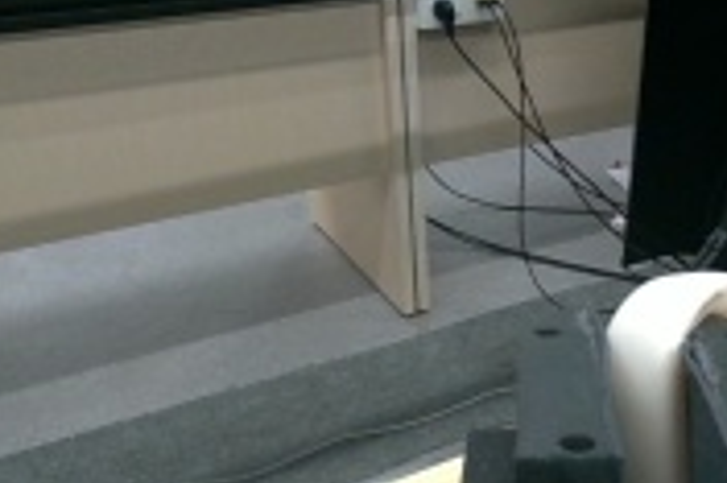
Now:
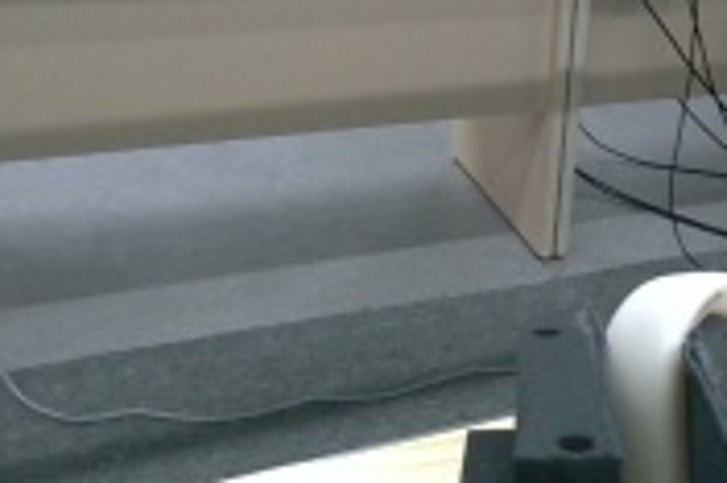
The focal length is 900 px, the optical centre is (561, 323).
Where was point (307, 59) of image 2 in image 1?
[138, 151]
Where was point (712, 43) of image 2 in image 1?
[539, 93]
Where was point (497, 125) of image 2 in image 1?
[346, 191]
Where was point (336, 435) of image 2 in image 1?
out of view
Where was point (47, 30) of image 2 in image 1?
out of view
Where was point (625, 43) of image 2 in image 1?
[458, 100]
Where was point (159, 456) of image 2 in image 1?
out of view
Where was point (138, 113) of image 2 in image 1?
out of view
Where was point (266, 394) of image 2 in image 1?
out of view
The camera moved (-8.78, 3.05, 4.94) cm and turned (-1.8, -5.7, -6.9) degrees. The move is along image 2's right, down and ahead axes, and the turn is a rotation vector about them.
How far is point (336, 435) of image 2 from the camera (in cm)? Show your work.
Same point in image 1: out of view, so can't triangulate
Estimated depth ≈ 138.1 cm
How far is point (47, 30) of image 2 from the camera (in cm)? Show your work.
Same point in image 1: out of view, so can't triangulate
Estimated depth ≈ 129.0 cm
